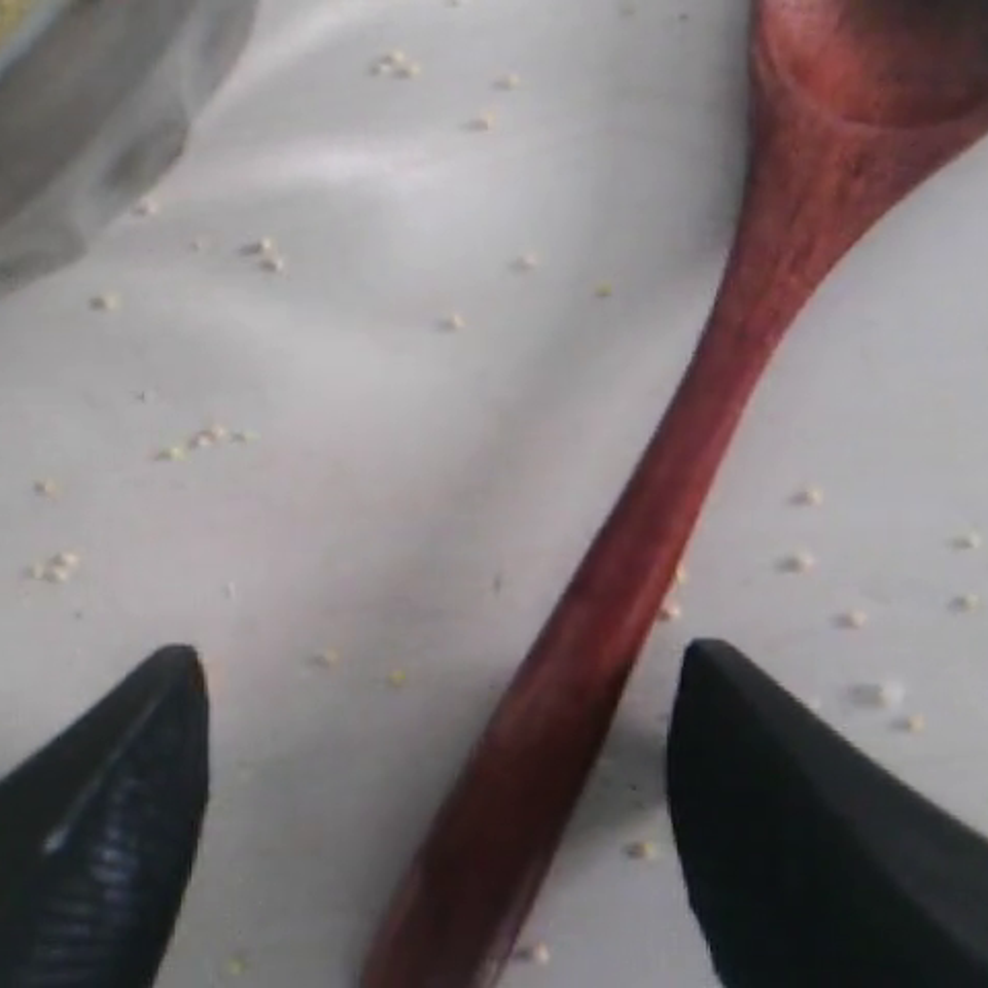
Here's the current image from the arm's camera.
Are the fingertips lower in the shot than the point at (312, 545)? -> Yes.
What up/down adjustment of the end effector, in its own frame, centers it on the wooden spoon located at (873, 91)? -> You'd move 6.9 centimeters up.
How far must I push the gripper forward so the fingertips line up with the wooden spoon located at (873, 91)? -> About 3.2 centimeters along the axis.
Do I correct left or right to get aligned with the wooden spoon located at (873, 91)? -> Right, that's it.
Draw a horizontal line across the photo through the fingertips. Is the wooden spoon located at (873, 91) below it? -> No.
